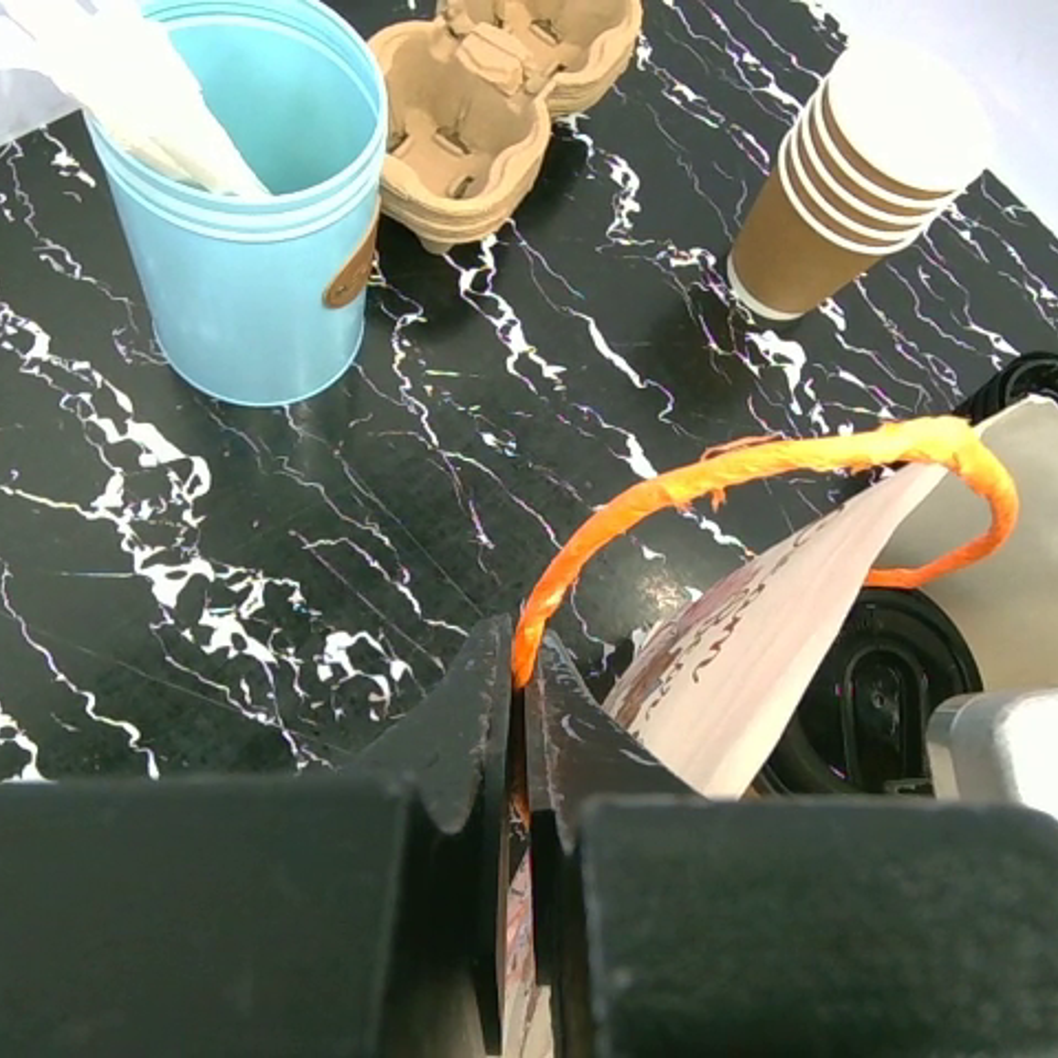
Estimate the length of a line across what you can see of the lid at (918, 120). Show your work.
Physical size ≈ 8.6 cm
Endpoints: (837, 61), (981, 166)
Size in the image = sqrt((981 - 837)^2 + (166 - 61)^2) = 178 px
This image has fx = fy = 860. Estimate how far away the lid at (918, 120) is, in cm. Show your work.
Distance from the camera = focal length * physical size / size in the image = 860 * 8.6 / 178 = 41.6 cm
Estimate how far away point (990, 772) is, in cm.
10.4
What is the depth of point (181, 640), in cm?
39.1
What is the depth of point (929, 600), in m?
0.268
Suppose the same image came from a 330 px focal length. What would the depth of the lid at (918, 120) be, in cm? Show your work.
Distance from the camera = focal length * physical size / size in the image = 330 * 8.6 / 178 = 15.9 cm
